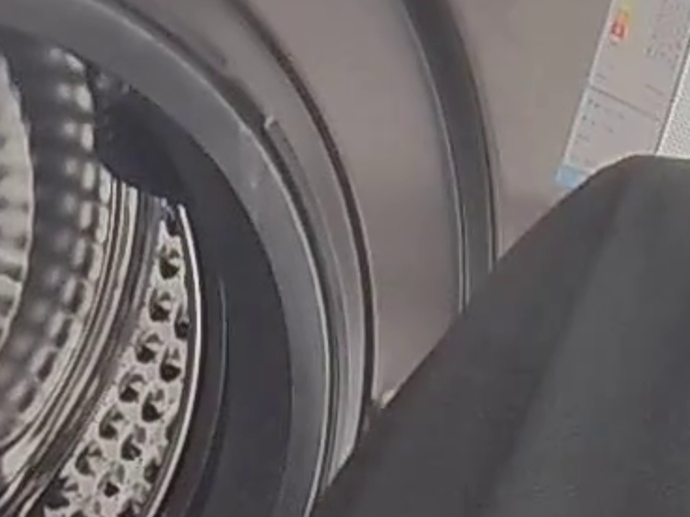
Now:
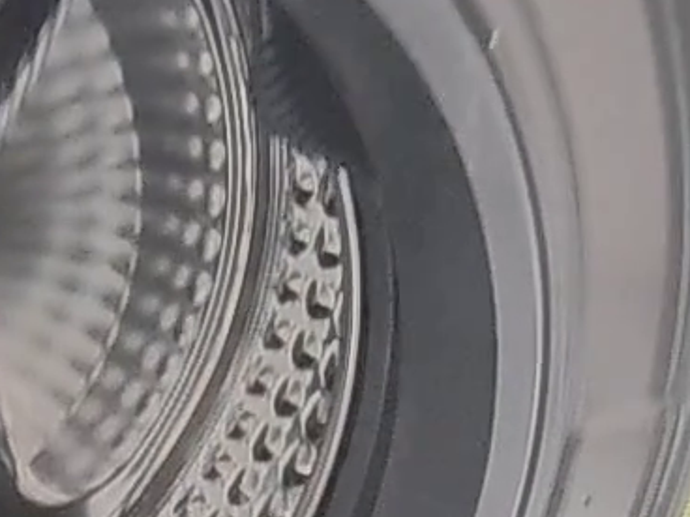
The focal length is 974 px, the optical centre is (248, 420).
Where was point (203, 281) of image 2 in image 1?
[96, 259]
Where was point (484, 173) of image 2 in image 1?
[268, 224]
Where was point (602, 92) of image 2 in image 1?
[371, 148]
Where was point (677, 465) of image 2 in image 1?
hidden
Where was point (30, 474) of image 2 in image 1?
out of view
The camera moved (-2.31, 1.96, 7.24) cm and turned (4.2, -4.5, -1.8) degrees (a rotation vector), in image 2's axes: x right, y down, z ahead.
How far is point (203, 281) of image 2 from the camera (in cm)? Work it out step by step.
Match in image 1: (96, 259)
Lens distortion: small
Corrected for the turn = (96, 259) rotated by (-4.2, 4.5, 1.8) degrees = (179, 329)
Parallax in y = 329 - 281 = 48 px
Pixels from centre = 329 - 420 = -91 px
Depth = (focal length × move down - pixels from centre × move ahead) / parallax = (974 × 1.96 - (-91) × 7.24) / 48 = (1909.04 - (-658.84)) / 48 = 2567.88 / 48 = 53.5 cm
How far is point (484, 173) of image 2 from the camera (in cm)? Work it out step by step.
Match in image 1: (268, 224)
Lens distortion: too large to triangulate
Estimated depth ≈ 21.1 cm
